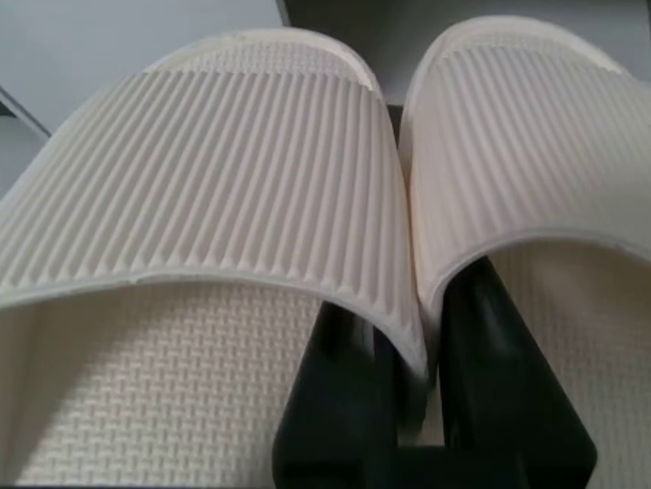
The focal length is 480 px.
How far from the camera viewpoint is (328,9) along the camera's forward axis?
51.1 centimetres

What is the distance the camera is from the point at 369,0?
50.7 centimetres

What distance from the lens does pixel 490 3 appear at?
476mm

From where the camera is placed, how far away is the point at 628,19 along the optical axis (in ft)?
1.408
